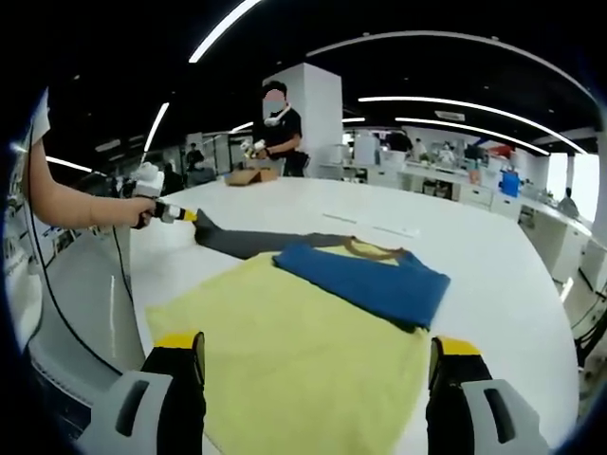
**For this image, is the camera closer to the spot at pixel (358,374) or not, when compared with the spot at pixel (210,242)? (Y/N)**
Y

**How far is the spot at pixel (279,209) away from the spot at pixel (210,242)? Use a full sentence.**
Taking depth into account, the spot at pixel (279,209) and the spot at pixel (210,242) are 29.4 cm apart.

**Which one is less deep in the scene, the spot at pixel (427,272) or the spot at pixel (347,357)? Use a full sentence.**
When the spot at pixel (427,272) and the spot at pixel (347,357) are compared by distance to the camera, the closer is the spot at pixel (347,357).

